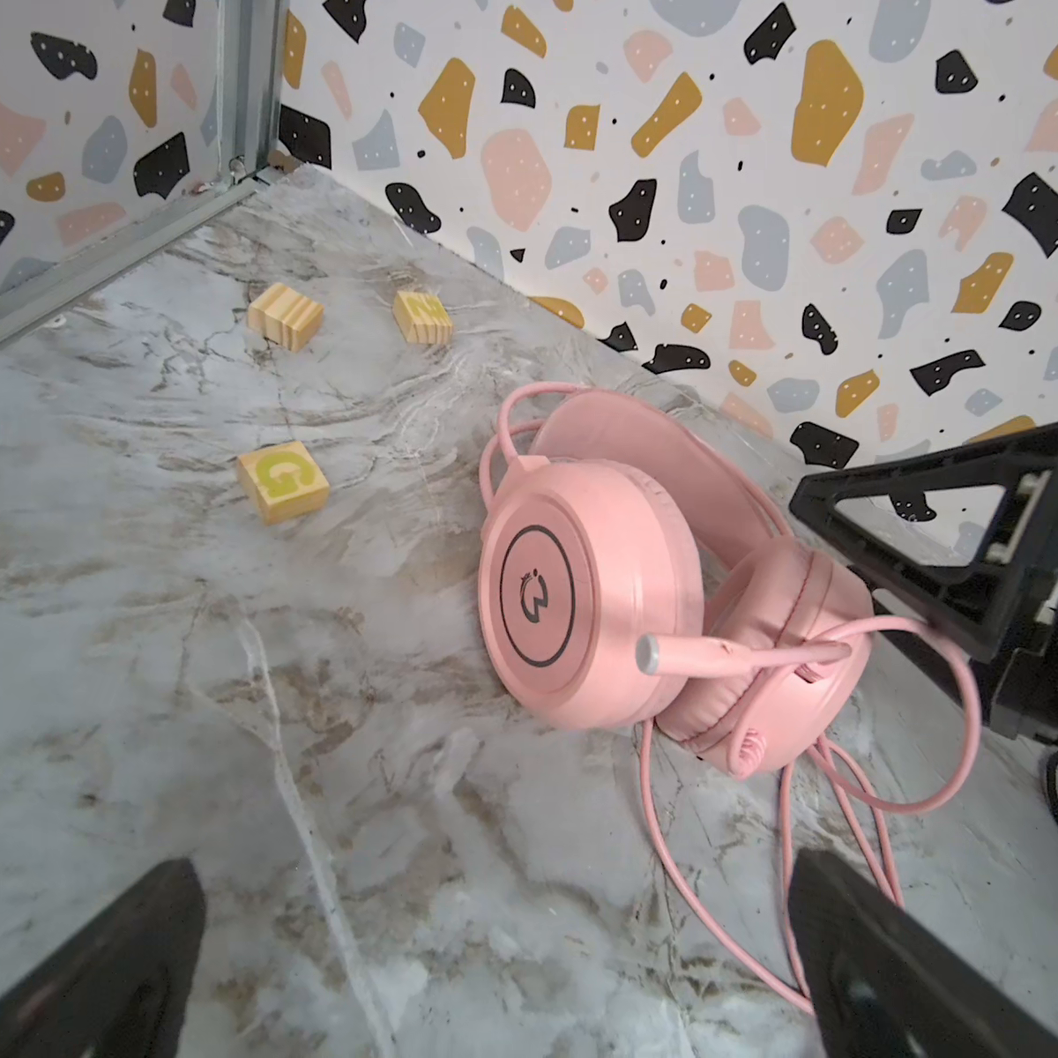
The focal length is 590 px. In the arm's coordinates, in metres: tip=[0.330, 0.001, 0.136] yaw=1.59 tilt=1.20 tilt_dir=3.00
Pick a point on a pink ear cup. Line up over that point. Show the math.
Pink ear cup: pixel (590, 553)
Going straight down, the gripper lands at: (338, 997)
Error right in the picture ≈ 0.049 m
Error up in the picture ≈ 0.110 m
Picture right, in the arm's axes = (cos(yaw), sin(yaw)) = (cos(1.59), sin(1.59)) = (-0.019, 1.000)
Picture up, in the arm's axes = (-sin(yaw), cos(yaw)) = (-1.000, -0.019)
Move = error right × picture right + error up × picture up = 0.049 × (-0.019, 1.000) + 0.110 × (-1.000, -0.019) = (-0.111, 0.047) m
New position = tip + move = (0.330, 0.001) + (-0.111, 0.047) = (0.219, 0.048) m
Length of the move = √((-0.111)² + 0.047²) = 0.121 m
Lined up before the move (within 0.02 m)? 0.121 ≥ 0.02, so no
